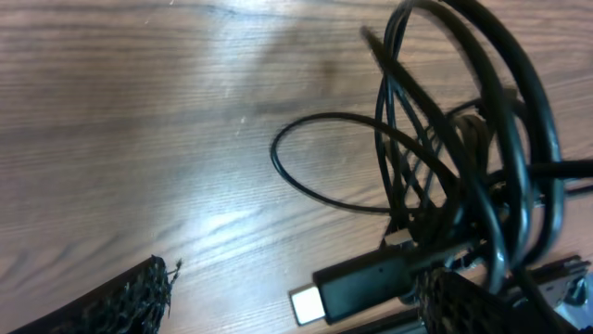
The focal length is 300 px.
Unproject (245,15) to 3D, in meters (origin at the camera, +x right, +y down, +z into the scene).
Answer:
(-0.035, -0.101, 0.200)

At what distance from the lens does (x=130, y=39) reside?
0.19 meters

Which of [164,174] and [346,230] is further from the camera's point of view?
[346,230]

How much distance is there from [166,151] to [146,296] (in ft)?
0.51

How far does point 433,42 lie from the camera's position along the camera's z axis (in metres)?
0.25

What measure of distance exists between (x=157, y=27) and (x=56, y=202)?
0.14 m

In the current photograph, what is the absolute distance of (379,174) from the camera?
290 millimetres

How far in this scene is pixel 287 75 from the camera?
0.23 meters

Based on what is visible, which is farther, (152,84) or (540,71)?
(540,71)

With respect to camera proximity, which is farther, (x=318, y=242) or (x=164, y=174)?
(x=318, y=242)

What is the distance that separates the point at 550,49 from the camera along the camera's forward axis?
0.29 metres

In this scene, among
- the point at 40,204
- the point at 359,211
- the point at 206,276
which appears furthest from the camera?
the point at 359,211

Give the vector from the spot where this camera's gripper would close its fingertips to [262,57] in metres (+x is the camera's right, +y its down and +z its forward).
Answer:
(-0.024, -0.112, 0.119)

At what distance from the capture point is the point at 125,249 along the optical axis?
0.24 meters

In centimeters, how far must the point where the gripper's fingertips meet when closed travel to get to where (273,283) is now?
23.0

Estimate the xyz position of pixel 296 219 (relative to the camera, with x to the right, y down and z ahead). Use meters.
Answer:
(0.000, 0.049, 0.283)

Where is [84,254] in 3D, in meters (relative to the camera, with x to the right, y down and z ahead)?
(-0.168, 0.069, 0.235)

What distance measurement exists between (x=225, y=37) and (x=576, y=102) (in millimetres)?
380

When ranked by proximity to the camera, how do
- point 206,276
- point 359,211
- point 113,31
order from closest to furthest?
point 113,31
point 206,276
point 359,211

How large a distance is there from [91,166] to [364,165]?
21.9 cm

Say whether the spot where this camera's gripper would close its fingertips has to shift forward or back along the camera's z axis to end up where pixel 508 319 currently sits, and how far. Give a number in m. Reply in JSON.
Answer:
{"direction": "back", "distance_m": 0.035}

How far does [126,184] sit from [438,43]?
27.3 centimetres

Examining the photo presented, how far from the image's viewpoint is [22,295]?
23.4 centimetres

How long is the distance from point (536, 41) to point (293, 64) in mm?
238

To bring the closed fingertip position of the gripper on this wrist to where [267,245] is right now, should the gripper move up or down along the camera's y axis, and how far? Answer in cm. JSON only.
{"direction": "down", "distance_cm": 4.0}

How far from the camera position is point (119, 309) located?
7.1 cm

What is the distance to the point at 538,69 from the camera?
0.966 ft
